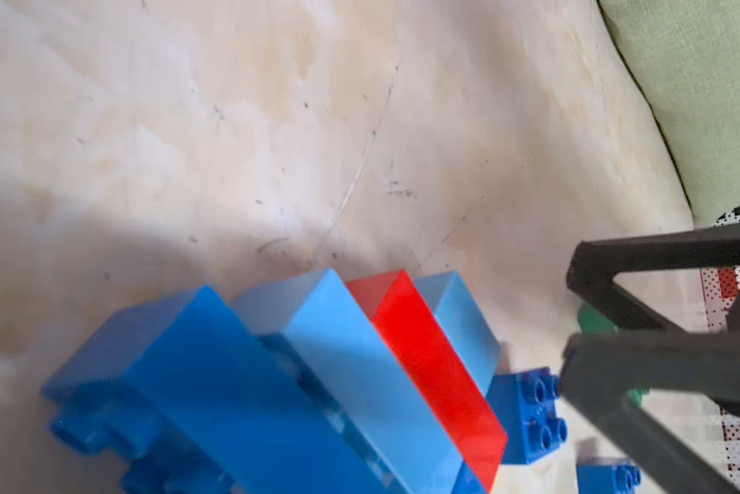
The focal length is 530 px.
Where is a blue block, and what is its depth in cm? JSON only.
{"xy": [306, 317], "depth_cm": 10.6}
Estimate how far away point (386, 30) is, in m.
0.205
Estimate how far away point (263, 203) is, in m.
0.142
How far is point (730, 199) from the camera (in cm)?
68.2
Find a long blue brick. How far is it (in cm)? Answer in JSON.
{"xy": [443, 288], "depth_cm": 15.2}
